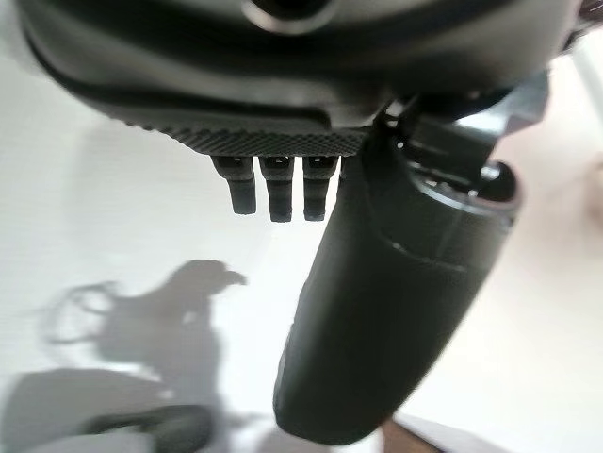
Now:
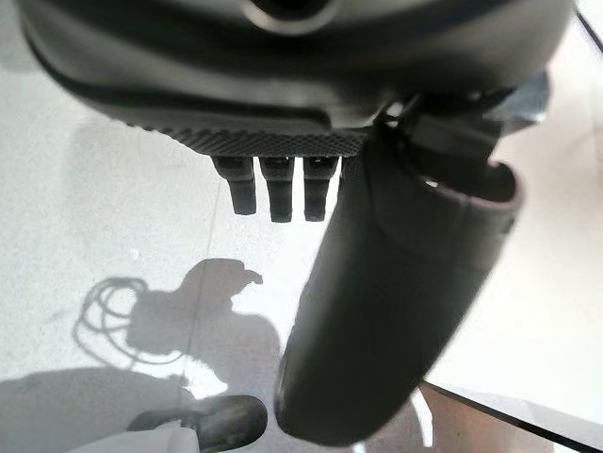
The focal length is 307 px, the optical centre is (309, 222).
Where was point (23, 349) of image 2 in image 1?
out of view
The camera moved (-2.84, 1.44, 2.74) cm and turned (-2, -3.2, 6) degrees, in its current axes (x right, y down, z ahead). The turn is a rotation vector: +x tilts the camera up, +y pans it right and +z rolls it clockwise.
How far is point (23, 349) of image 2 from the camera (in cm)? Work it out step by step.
In image 1: out of view, so can't triangulate
Estimated depth ≈ 41.5 cm
